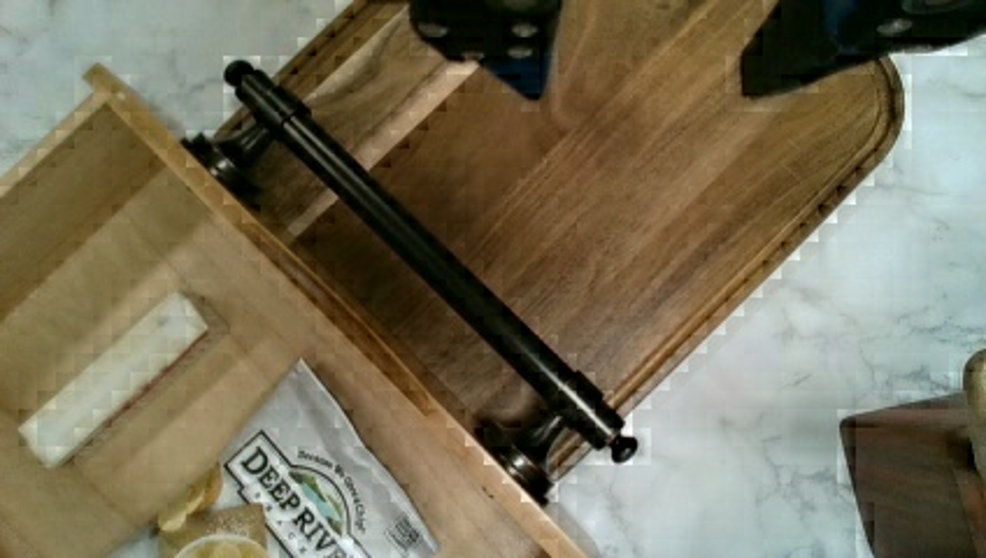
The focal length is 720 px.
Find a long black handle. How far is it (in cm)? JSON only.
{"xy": [282, 112], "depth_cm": 38.8}
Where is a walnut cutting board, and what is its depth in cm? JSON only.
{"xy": [624, 196], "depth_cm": 45.3}
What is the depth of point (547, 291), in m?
0.45
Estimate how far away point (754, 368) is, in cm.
44.7
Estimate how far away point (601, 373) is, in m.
0.44
